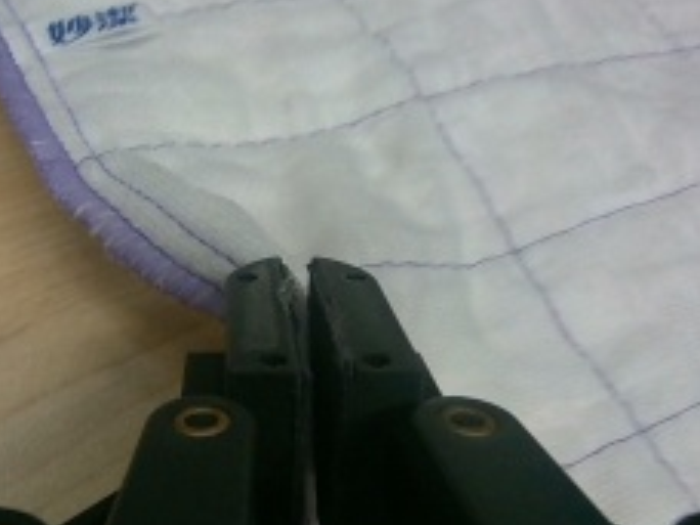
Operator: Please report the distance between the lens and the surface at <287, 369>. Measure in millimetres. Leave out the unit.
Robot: 77
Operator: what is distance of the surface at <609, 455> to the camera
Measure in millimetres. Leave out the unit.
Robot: 138
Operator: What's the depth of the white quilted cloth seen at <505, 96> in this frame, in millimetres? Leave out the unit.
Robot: 188
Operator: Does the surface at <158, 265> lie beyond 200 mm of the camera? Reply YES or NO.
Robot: NO.
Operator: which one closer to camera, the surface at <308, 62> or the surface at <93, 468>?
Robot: surface at <93, 468>
